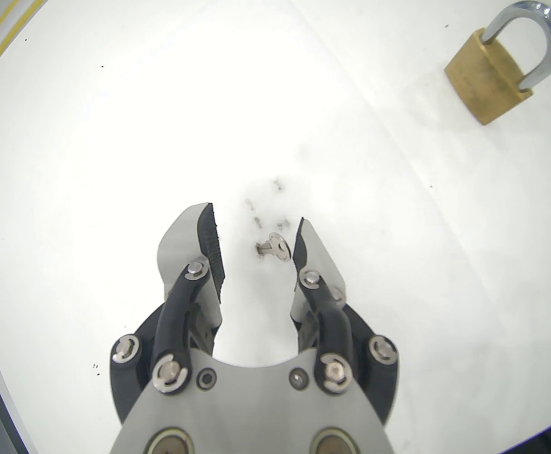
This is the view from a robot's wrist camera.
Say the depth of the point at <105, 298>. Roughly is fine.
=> 179 millimetres
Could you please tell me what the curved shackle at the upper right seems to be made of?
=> Shiny metal, possibly steel
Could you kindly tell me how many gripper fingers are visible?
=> There are two gripper fingers visible.
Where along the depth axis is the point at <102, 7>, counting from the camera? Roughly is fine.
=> 180 millimetres
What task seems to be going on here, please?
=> Picking up a small key
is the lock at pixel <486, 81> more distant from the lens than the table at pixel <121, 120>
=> no
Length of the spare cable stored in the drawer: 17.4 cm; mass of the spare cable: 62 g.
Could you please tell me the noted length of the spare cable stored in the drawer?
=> 17.4 cm
